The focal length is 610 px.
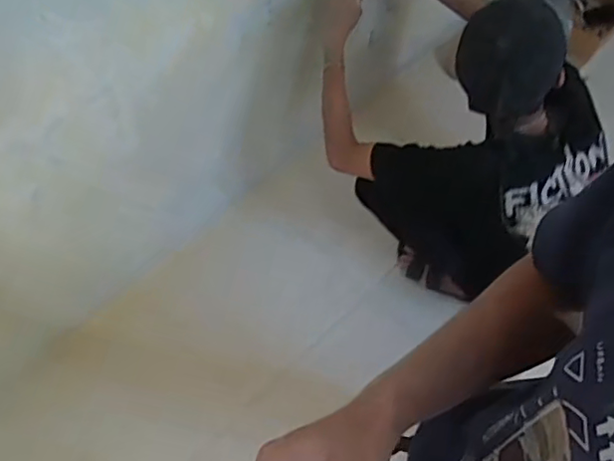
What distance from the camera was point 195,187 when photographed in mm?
1346

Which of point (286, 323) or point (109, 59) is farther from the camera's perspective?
point (286, 323)

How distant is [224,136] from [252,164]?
11.0 centimetres

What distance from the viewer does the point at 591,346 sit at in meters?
0.278

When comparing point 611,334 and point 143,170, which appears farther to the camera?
point 143,170

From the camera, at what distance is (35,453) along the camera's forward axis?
122.7 centimetres

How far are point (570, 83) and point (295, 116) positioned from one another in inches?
24.73

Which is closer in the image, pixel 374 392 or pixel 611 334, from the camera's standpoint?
pixel 611 334

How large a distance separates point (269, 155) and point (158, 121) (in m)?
0.299

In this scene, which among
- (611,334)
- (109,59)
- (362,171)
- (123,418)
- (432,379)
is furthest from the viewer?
(123,418)

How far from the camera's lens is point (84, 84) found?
100.9 centimetres

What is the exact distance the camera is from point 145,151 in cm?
122.2

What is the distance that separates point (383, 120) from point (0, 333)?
0.946 m

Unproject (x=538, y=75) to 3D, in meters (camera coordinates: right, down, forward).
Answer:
(0.360, -0.241, 0.931)

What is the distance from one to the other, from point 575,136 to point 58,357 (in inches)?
41.78

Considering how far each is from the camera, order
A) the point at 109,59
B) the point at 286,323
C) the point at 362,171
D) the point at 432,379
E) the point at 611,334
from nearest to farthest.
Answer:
1. the point at 611,334
2. the point at 432,379
3. the point at 109,59
4. the point at 362,171
5. the point at 286,323

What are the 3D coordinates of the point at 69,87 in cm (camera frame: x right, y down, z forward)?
(-36.9, -22.3, 98.8)

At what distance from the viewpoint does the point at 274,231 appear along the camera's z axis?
4.840 feet

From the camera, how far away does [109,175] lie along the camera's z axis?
1.180m

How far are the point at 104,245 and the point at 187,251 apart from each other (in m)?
0.184

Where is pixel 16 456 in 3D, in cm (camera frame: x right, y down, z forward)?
(-55.8, 43.6, 121.2)

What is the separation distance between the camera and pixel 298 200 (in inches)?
59.67

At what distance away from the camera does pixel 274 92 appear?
4.434 feet
